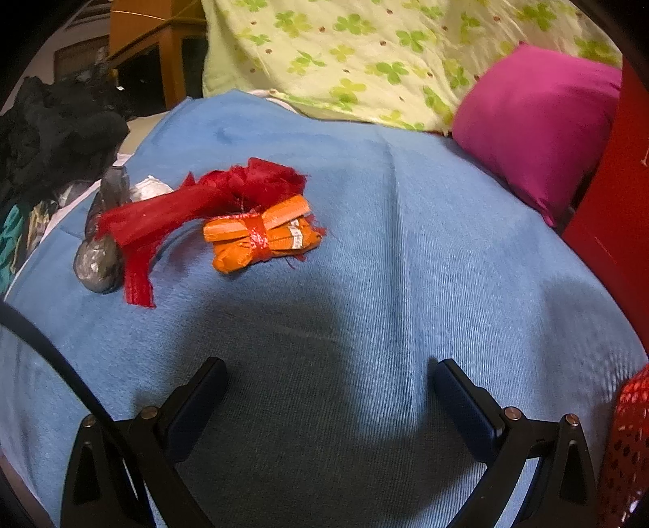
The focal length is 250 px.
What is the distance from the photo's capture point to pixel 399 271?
14.3 centimetres

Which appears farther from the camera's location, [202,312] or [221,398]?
[202,312]

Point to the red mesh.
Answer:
(211, 199)

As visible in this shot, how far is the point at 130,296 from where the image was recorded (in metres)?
0.123

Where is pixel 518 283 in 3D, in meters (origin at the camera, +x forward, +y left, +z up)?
(0.143, -0.138, 0.003)

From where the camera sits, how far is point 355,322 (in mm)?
123

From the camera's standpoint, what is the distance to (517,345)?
11.2 cm

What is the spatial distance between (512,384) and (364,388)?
81 millimetres

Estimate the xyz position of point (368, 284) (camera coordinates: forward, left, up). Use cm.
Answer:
(13.8, -2.2, 0.1)

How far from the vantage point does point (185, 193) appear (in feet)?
0.373

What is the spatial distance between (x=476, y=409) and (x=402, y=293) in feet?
0.252

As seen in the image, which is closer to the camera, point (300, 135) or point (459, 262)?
point (459, 262)

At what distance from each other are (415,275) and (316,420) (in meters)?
0.097

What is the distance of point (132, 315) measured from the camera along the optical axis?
4.88 inches

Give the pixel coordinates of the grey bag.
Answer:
(99,260)

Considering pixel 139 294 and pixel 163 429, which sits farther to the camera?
pixel 139 294

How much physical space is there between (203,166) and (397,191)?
0.835 ft

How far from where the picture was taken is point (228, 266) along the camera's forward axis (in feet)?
0.437

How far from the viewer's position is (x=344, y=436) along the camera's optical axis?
0.088 metres
